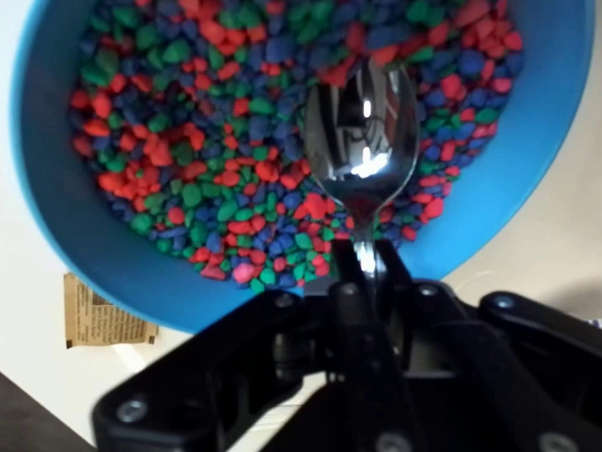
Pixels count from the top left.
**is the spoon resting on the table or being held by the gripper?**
it's being held by the gripper.

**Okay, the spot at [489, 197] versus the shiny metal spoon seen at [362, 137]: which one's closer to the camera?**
shiny metal spoon seen at [362, 137]

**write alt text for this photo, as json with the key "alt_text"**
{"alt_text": "A black robot gripper holding a shiny metal spoon over a blue bowl of red, green and blue pebbles"}

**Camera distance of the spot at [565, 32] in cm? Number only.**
14.2

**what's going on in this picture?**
a black gripper is holding a metal spoon in a blue bowl of small red, green and blue pebble-like pieces, with a small brown packet on the white surface beside it.

